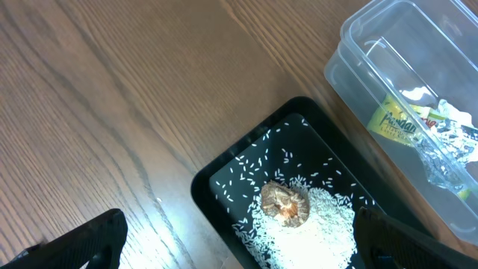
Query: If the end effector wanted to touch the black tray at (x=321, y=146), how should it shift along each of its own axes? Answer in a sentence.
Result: Using the gripper's own axes, the move from the fingertips to the black tray at (x=321, y=146) is 109mm right, 86mm down and 216mm forward.
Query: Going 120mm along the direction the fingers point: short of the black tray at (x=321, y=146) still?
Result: yes
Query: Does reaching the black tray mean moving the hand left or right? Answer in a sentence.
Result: From the hand's current position, the black tray is to the right.
